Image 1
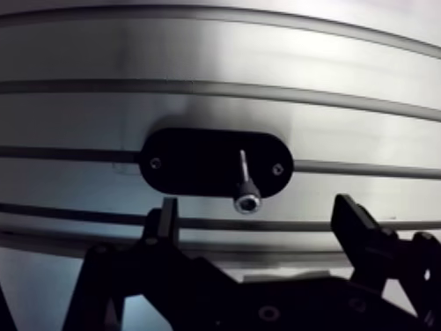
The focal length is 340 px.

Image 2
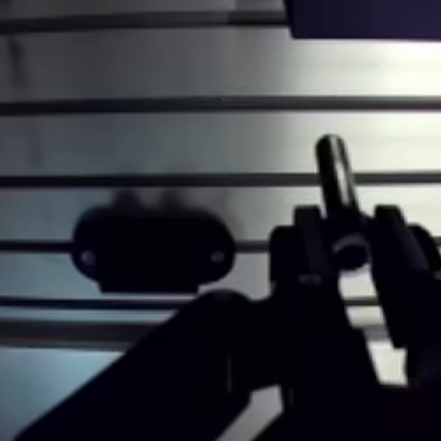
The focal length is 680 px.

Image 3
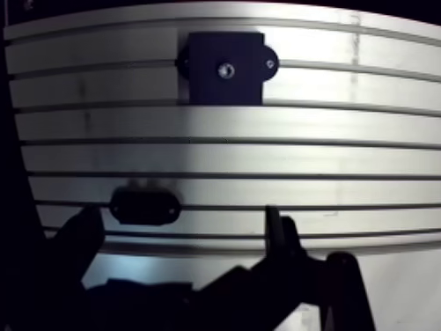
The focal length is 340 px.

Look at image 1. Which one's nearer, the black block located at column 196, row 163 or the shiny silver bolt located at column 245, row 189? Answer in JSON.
{"estimate": "shiny silver bolt"}

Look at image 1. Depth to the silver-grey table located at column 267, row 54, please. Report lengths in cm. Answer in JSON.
{"estimate_cm": 20.7}

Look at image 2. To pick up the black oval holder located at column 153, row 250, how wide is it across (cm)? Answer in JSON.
{"estimate_cm": 5.9}

